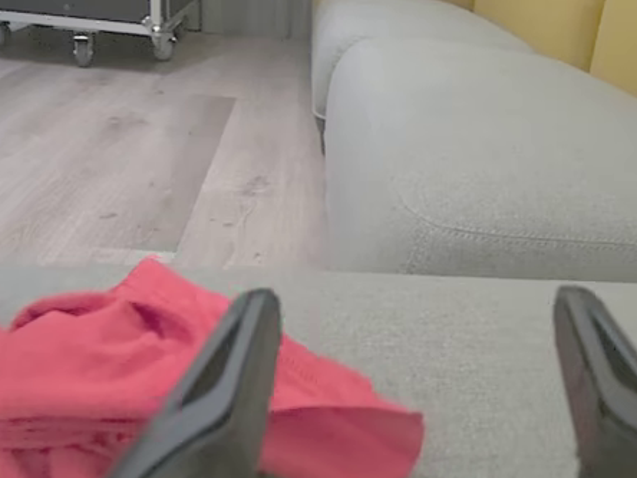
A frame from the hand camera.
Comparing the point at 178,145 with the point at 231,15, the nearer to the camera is the point at 178,145.
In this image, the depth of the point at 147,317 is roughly 25.1 cm.
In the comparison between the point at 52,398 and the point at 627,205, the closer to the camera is the point at 52,398.
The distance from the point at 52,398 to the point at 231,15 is 353.6 cm.
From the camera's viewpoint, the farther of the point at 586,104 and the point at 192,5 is the point at 192,5.
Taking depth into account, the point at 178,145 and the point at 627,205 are 136.8 cm apart.
